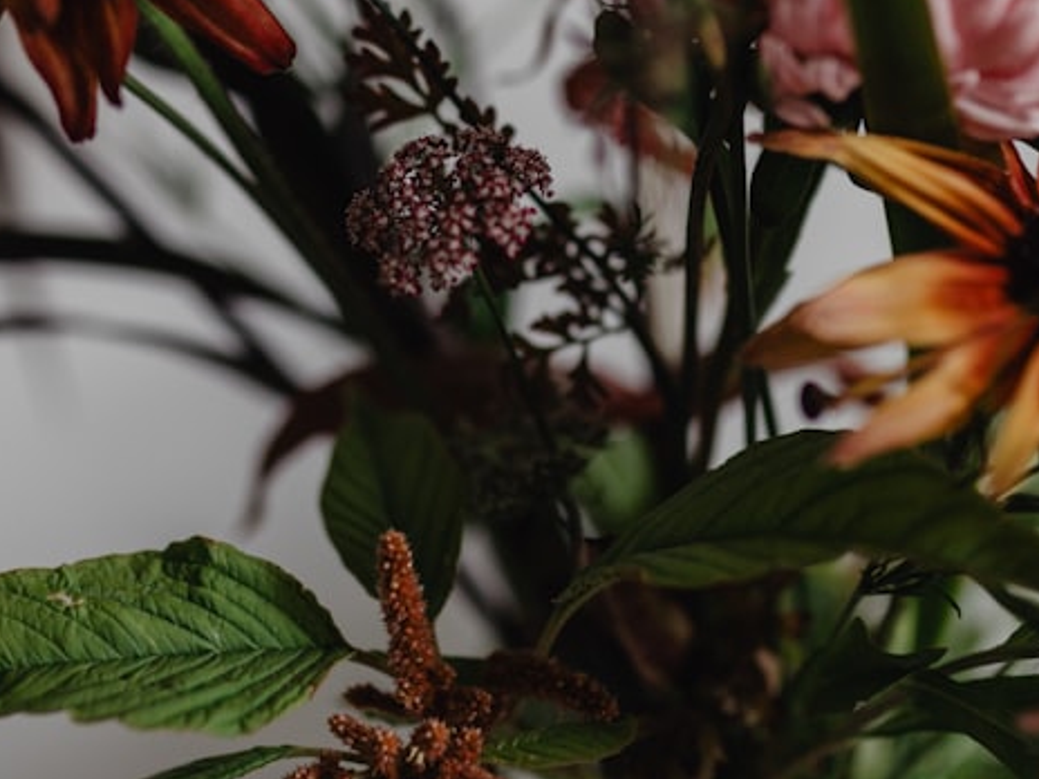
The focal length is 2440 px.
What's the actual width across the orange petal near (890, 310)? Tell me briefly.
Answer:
12 mm, roughly.
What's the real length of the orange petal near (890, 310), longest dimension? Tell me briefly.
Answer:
Around 41 mm, longest side.
